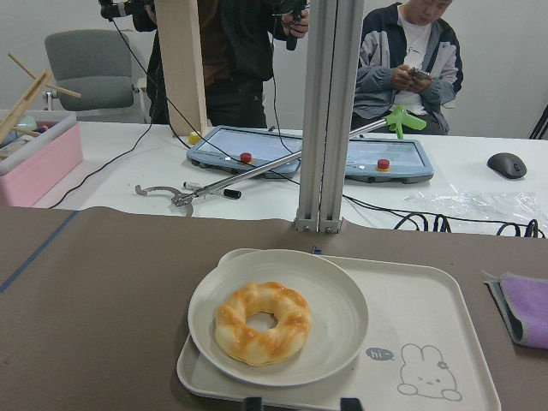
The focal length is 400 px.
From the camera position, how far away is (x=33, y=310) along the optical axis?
0.47m

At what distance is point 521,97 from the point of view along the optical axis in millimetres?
2357

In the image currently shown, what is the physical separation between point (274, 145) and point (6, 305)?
749 mm

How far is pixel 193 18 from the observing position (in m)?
1.09

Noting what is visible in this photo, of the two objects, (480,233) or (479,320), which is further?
(480,233)

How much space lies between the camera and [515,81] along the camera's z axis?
2317 millimetres

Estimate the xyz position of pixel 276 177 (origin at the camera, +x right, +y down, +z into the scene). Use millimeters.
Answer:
(4, -74, 982)

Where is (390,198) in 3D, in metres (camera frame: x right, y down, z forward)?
(0.265, -0.022, 0.907)

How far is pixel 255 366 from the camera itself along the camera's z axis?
15.53 inches

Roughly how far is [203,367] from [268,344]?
7.2 cm

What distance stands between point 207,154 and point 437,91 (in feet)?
4.43

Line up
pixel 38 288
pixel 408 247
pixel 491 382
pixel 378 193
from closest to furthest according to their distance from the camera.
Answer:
1. pixel 491 382
2. pixel 38 288
3. pixel 408 247
4. pixel 378 193

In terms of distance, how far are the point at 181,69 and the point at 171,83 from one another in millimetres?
52

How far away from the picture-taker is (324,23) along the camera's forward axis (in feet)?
1.50

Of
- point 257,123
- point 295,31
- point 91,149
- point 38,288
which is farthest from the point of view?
point 257,123

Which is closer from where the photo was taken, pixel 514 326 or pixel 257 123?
pixel 514 326

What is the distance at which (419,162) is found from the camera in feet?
3.31

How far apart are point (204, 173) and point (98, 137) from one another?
429 millimetres

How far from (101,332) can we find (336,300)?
0.891ft

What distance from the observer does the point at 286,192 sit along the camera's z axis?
92.9cm

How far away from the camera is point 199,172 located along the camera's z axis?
101.3 cm

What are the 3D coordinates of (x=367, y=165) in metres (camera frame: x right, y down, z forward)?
(0.231, -0.104, 0.986)

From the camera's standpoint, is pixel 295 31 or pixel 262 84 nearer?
pixel 295 31
